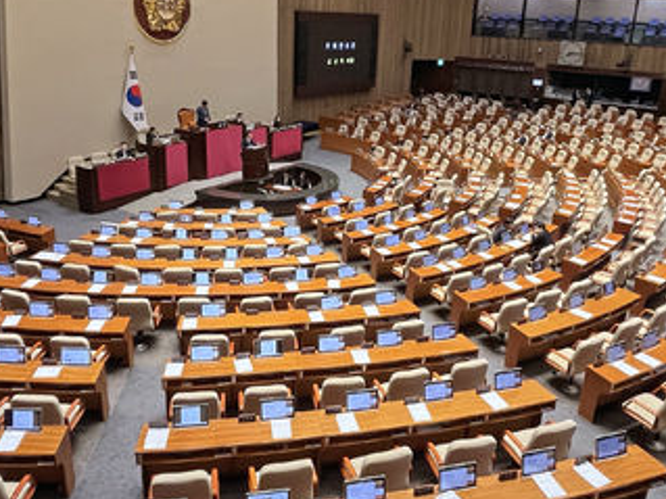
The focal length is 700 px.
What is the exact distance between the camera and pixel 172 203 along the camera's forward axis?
1914 centimetres

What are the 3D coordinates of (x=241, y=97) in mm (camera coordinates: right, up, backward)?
(-3132, 5118, -24627)

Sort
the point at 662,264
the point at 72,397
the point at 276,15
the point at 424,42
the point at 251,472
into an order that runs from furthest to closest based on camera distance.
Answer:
the point at 424,42 > the point at 276,15 > the point at 662,264 > the point at 72,397 > the point at 251,472

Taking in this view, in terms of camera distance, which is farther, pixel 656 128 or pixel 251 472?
pixel 656 128

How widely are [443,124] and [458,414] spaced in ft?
72.2

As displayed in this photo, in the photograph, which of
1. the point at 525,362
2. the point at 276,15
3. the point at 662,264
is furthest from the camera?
the point at 276,15

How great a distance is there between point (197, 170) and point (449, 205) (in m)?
7.86

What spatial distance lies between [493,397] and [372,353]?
180 cm

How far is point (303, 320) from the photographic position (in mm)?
9724

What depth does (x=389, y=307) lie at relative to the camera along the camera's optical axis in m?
10.3

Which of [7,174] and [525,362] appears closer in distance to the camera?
[525,362]

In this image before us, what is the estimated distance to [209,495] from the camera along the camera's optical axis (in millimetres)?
5788

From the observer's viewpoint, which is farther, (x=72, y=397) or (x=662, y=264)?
(x=662, y=264)

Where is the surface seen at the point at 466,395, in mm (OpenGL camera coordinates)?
(1481, -1628, -7574)

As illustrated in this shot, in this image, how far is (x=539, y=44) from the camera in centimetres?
3199

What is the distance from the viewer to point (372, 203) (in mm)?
17325

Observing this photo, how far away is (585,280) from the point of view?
11337mm

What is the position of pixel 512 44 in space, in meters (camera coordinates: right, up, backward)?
(8.19, 9.17, -32.89)

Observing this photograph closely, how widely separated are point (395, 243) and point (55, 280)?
616cm

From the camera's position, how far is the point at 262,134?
2258 centimetres

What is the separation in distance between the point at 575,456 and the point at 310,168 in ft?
52.7

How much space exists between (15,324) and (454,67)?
28478 mm

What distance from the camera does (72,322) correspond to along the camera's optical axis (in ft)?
31.3
